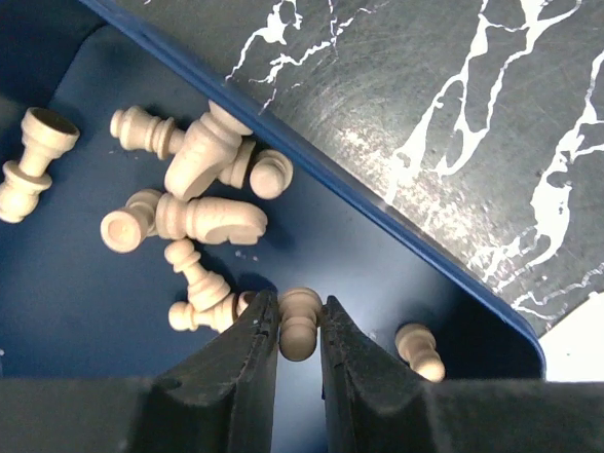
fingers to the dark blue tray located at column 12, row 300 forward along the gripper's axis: 2 centimetres
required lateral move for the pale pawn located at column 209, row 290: left
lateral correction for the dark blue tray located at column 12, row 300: left
